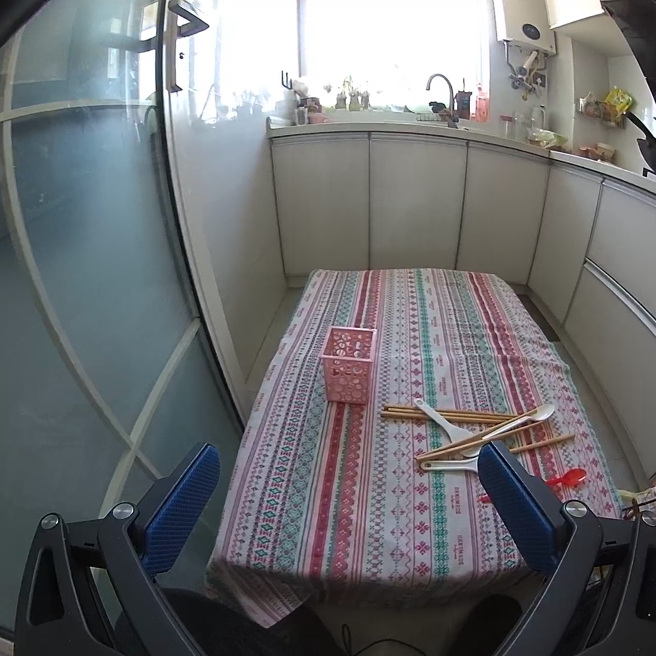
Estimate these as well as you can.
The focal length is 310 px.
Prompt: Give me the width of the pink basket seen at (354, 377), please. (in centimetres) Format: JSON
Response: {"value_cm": 7.2}

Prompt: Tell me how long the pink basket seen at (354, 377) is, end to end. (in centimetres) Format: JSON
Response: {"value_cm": 11.9}

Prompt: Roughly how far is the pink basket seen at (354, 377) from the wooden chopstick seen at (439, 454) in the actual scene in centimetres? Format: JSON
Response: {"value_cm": 16.9}

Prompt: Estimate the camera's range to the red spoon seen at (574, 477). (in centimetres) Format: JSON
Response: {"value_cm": 36.1}

